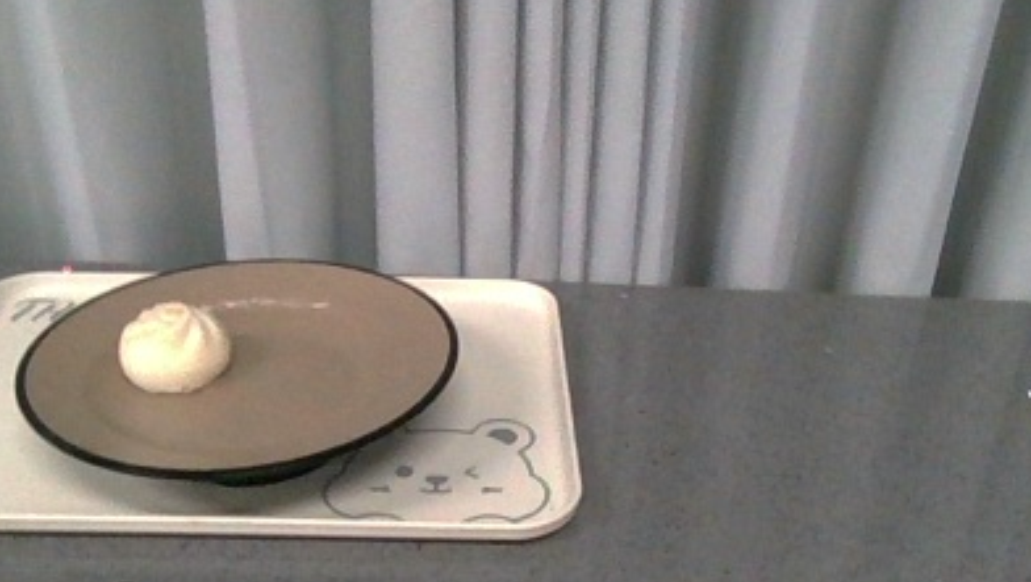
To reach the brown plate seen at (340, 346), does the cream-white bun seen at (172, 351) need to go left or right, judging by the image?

right

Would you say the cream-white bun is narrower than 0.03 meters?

no

